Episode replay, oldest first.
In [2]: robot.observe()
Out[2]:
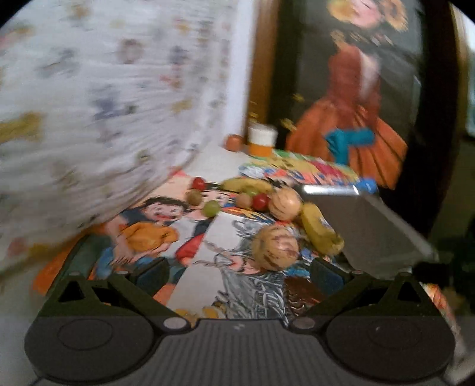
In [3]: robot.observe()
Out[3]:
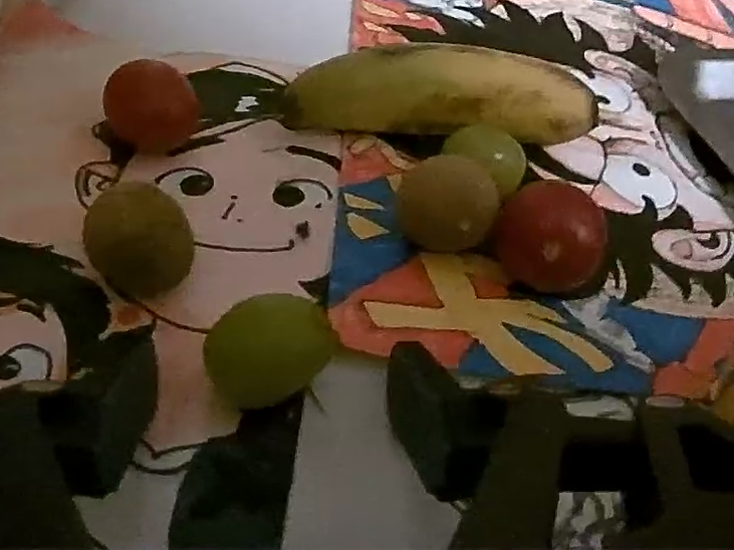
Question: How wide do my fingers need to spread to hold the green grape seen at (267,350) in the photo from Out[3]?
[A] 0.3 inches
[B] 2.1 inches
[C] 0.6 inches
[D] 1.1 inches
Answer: D

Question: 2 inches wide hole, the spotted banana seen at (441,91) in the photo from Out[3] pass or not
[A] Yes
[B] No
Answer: A

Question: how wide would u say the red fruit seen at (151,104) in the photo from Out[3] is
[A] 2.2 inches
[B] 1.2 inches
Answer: B

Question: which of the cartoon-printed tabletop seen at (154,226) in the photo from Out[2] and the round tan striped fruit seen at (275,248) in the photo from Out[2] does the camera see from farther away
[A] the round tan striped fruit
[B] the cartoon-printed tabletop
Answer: B

